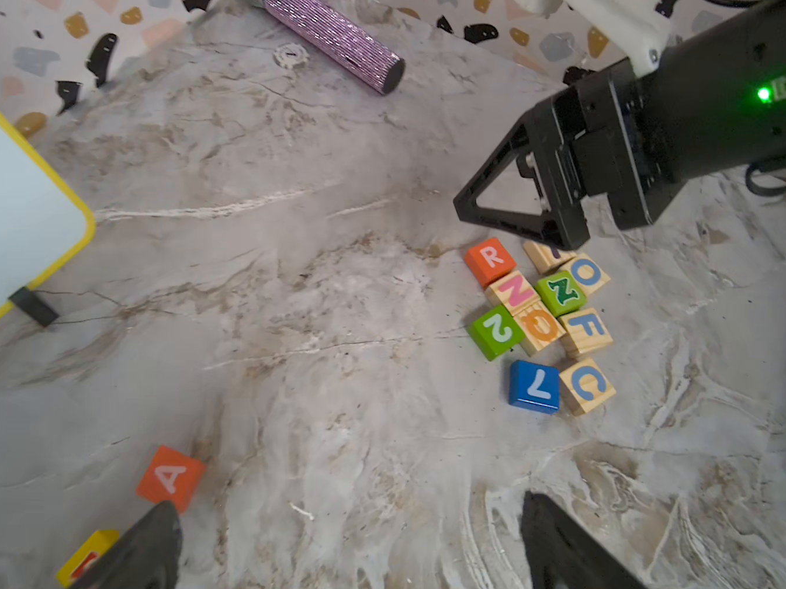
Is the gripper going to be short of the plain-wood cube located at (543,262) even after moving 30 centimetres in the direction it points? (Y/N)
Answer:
N
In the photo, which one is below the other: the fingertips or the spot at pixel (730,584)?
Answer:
In the photo, the spot at pixel (730,584) is below the fingertips.
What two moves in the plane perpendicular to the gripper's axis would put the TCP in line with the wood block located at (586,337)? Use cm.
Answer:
The in-plane displacement from the gripper axis to the wood block located at (586,337) amounts to 18 centimetres to the right and 7 centimetres down.
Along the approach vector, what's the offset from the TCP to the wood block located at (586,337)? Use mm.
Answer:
Around 189 millimetres to go.
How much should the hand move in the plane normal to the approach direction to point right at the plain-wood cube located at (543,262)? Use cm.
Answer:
It's 16 centimetres to the right and 4 centimetres down.
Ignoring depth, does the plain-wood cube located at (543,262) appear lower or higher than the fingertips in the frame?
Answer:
The plain-wood cube located at (543,262) is higher in the frame.
